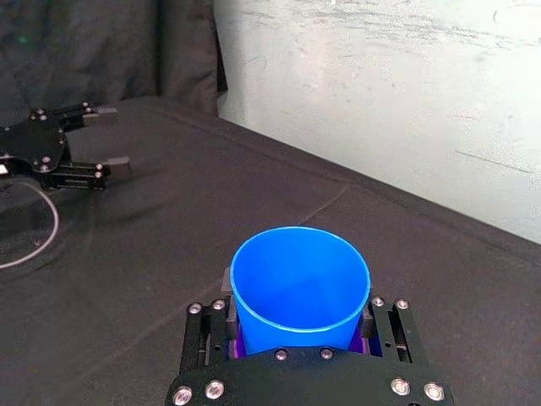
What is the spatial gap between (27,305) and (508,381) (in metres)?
0.379

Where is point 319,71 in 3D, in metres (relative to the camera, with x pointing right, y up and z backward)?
(0.104, 0.314, -0.762)

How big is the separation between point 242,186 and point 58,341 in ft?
0.845

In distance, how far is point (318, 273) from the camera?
18.3 cm

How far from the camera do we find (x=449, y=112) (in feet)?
1.933

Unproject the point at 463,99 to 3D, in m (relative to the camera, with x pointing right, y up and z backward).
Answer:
(0.324, 0.186, -0.563)

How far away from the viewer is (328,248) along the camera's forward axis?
0.580 feet

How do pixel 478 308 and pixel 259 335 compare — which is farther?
pixel 478 308

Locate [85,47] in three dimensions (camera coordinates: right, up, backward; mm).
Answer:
(-374, 320, -658)

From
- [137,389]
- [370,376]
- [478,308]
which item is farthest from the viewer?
[478,308]

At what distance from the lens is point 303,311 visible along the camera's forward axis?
0.193 meters

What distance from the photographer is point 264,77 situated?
90.7 cm

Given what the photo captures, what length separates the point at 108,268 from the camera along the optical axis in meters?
0.320

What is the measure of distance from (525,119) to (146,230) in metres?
0.573

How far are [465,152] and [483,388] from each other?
18.99 inches

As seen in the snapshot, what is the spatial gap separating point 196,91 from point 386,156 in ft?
1.604

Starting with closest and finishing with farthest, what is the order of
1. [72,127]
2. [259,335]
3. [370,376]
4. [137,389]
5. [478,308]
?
[370,376] < [259,335] < [137,389] < [478,308] < [72,127]

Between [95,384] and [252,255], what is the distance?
0.159 m

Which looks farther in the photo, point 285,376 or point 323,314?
point 323,314

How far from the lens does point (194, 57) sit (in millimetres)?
795

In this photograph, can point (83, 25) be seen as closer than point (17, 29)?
No

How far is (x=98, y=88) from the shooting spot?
2.331ft

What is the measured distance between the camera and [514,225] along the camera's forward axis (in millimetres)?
587
